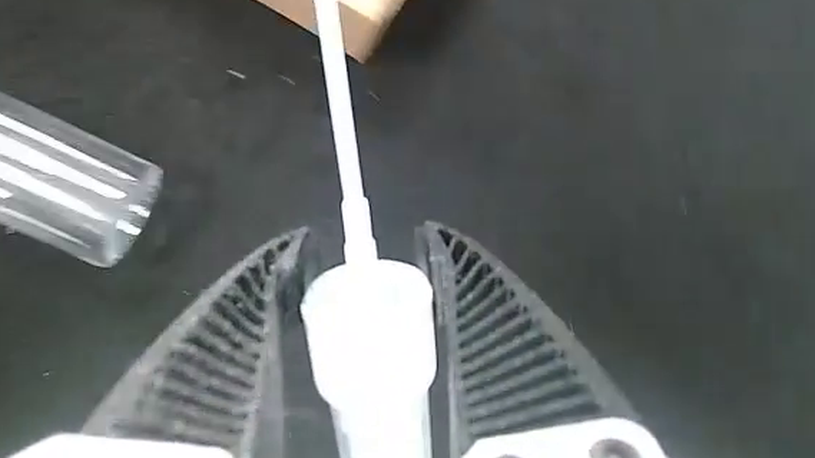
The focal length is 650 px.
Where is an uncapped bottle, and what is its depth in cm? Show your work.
Pixel: (39, 179)
Edges: (8, 227), (59, 119)
Span in the image = sqrt((59 - 8)^2 + (227 - 119)^2) = 119 px
Actual span ≈ 4.3 cm
Depth = focal length * actual span / span in the image = 650 * 4.3 / 119 = 23.5 cm
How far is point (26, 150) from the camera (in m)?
0.232
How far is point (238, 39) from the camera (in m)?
0.277
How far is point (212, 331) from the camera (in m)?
0.101
